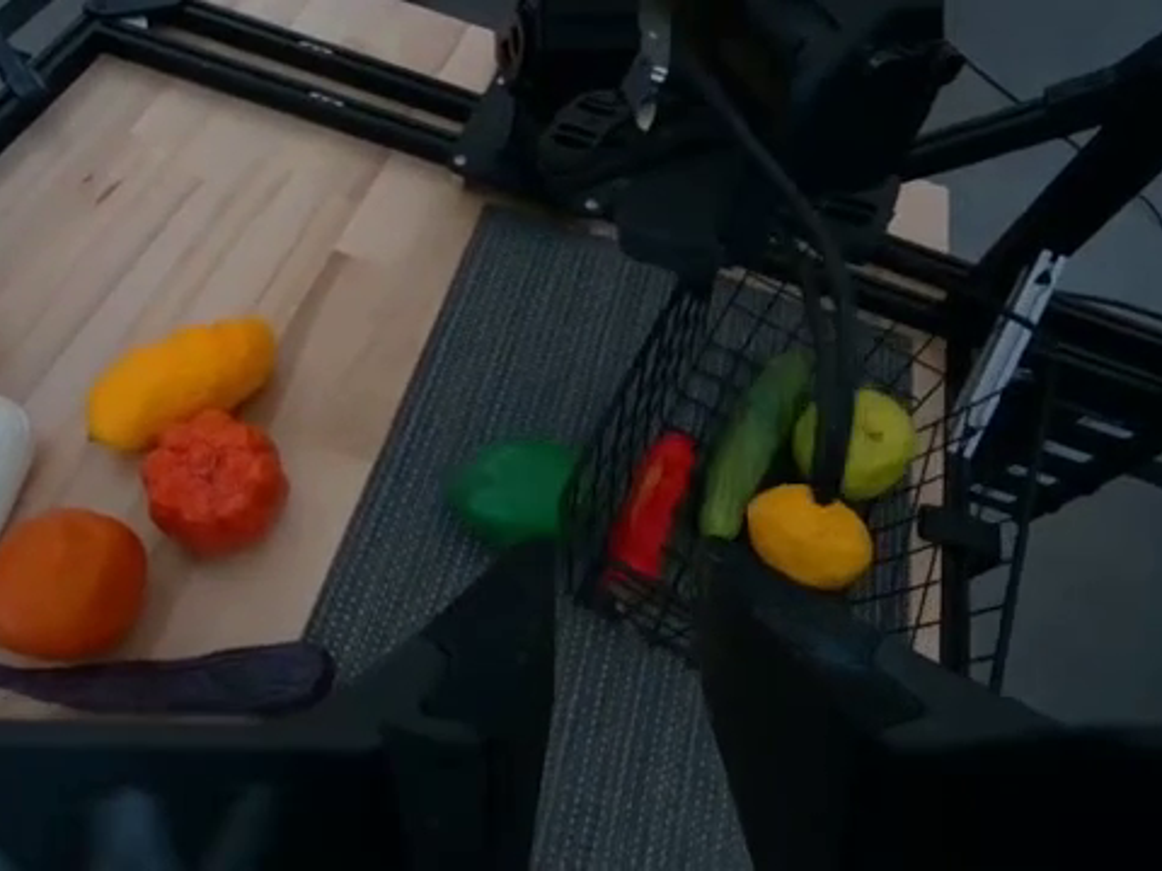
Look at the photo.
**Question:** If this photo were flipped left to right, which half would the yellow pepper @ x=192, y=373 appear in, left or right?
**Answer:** right

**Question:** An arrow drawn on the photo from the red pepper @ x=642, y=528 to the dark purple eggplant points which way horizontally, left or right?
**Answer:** left

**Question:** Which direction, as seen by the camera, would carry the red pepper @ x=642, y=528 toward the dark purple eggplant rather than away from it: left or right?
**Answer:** left

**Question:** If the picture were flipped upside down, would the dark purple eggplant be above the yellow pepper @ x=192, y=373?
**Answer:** yes

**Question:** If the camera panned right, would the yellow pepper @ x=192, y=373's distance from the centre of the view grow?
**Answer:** yes

